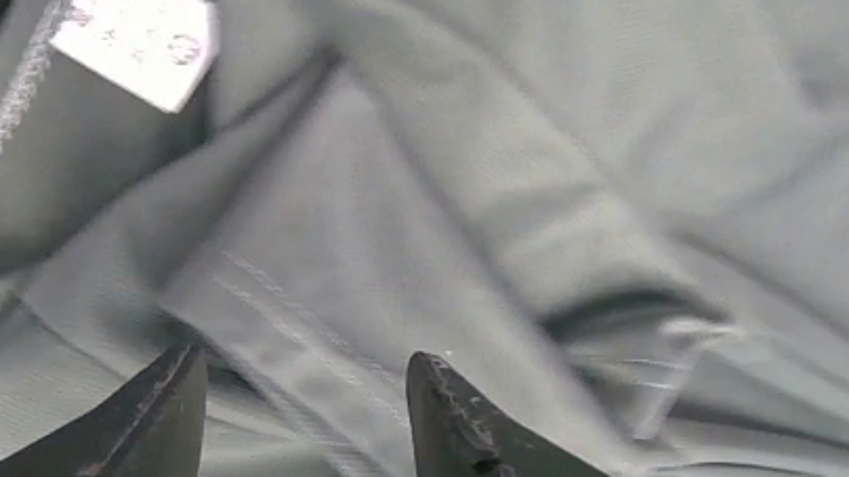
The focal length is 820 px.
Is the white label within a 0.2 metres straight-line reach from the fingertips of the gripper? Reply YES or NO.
YES

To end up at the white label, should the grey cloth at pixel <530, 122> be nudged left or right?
left

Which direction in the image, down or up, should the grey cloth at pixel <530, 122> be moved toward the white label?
up

